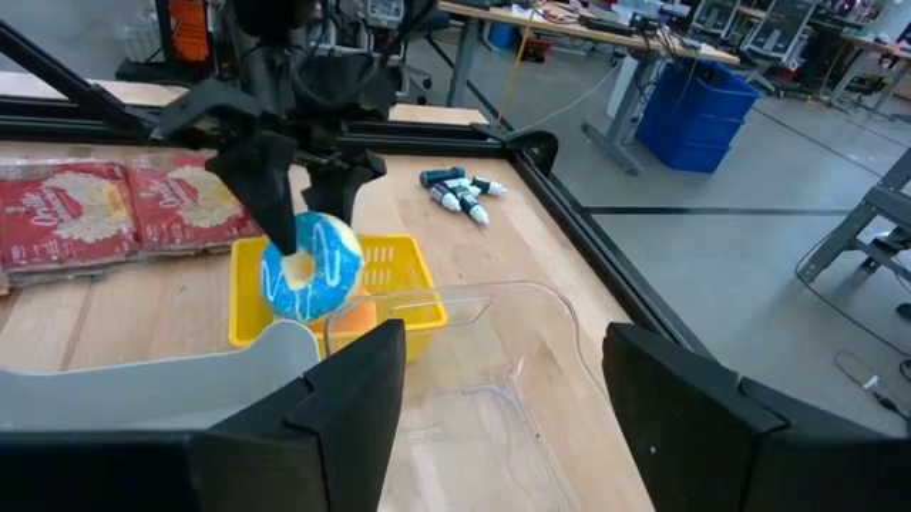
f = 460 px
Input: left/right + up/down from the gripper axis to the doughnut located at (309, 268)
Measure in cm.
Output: 11.7 cm to the left / 6.6 cm down.
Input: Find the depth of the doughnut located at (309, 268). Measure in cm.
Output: 32.8 cm.
